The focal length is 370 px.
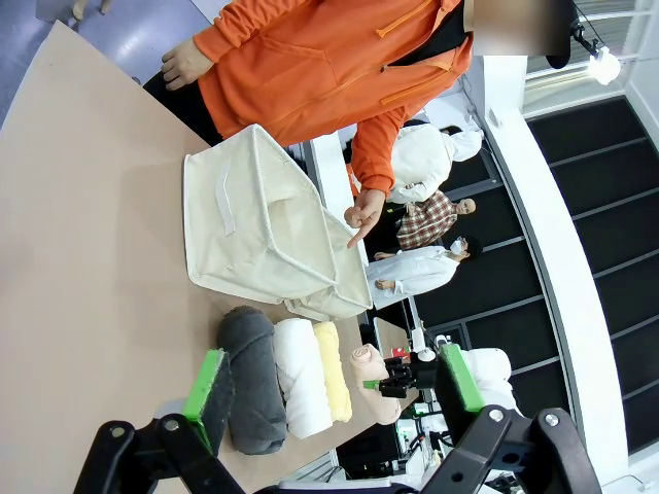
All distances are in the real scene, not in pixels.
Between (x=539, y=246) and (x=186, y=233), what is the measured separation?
4.194 metres

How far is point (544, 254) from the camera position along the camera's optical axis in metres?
3.735

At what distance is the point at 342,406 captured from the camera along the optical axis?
0.725 meters

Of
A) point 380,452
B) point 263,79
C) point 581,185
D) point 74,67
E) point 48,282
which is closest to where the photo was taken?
point 48,282

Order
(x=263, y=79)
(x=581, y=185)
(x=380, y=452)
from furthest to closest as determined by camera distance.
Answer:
1. (x=581, y=185)
2. (x=380, y=452)
3. (x=263, y=79)

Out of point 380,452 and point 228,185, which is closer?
point 228,185

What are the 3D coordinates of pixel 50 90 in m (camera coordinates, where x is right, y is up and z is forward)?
(-0.317, 0.186, 0.313)

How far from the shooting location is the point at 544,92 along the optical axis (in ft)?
12.838

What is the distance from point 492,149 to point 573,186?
119.2cm

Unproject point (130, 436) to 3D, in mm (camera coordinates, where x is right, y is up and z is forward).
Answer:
(-59, -55, 91)

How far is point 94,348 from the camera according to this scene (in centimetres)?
31.0

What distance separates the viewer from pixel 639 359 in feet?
9.460

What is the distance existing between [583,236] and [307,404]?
13.798 feet

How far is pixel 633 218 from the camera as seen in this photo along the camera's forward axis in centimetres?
330.9

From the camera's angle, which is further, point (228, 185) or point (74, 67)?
point (228, 185)

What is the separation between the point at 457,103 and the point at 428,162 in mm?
2163

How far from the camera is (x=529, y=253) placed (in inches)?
157.61

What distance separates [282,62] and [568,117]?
488.4cm

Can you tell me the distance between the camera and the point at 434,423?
197.5 centimetres

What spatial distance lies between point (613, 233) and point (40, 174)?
15.511ft

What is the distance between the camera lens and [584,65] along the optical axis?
3.496 m

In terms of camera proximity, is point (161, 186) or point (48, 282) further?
point (161, 186)

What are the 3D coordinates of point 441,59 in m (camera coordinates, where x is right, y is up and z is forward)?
(0.230, 0.394, 0.666)
